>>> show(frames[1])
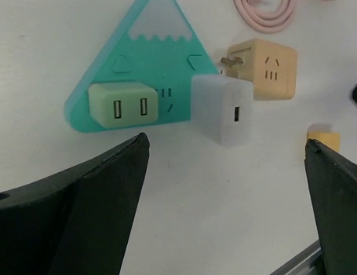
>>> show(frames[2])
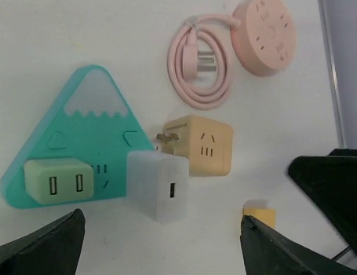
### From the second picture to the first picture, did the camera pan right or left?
left

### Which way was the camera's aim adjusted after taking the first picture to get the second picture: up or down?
up

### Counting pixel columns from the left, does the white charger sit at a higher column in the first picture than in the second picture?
yes

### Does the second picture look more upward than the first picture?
yes

